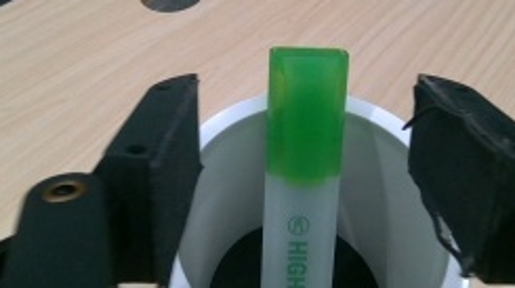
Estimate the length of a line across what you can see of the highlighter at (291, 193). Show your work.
Actual span ~ 1.9 cm
Edges: (266, 192), (337, 196)
Span in pixels = sqrt((337 - 266)**2 + (196 - 192)**2) = 71 px
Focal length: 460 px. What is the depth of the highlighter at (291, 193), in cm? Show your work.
Distance = focal length * actual span / span in pixels = 460 * 1.9 / 71 = 12.3 cm
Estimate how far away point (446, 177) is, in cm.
8.6
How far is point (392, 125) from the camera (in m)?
0.14
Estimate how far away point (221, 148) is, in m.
0.15
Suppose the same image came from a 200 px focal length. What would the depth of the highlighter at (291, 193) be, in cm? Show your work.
Distance = focal length * actual span / span in pixels = 200 * 1.9 / 71 = 5.4 cm
